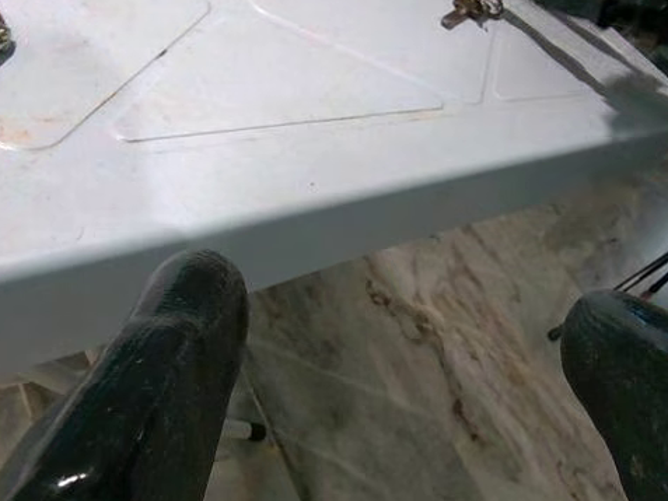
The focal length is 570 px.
Camera distance of point [628, 102] (inches)?
12.1 inches
Can you estimate how far point [628, 102] is from point [527, 326] (inches)?
37.6 inches
please estimate depth for point [238, 34]
Use inches.
8.6 inches
Check whether point [527, 326] lies at a greater depth than point [346, 346]. Write 1 for yes and 0 for no.
1
From where this photo was taken, how far away is point [283, 149] (inches)?
7.2 inches
is point [181, 479] nearer to camera compared to point [552, 112]
Write 1 for yes and 0 for no.
1
How far does point [552, 112] sit from point [283, 149] (inches)?
6.0 inches
